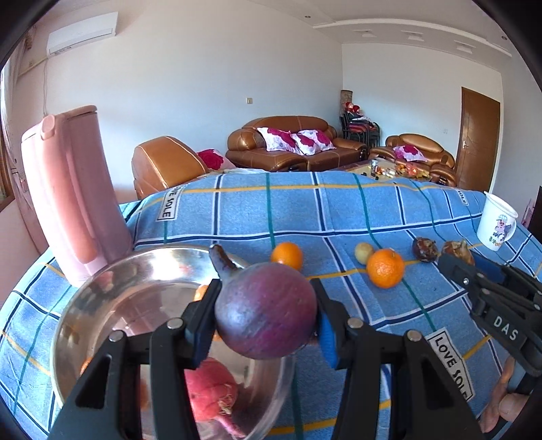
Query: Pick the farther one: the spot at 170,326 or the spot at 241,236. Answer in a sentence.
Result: The more distant is the spot at 241,236.
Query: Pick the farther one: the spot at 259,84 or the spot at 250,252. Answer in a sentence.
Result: The more distant is the spot at 259,84.
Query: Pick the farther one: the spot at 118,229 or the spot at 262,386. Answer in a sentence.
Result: The more distant is the spot at 118,229.
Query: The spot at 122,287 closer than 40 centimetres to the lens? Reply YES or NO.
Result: YES.
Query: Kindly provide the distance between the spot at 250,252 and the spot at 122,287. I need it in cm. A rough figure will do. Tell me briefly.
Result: approx 17 centimetres
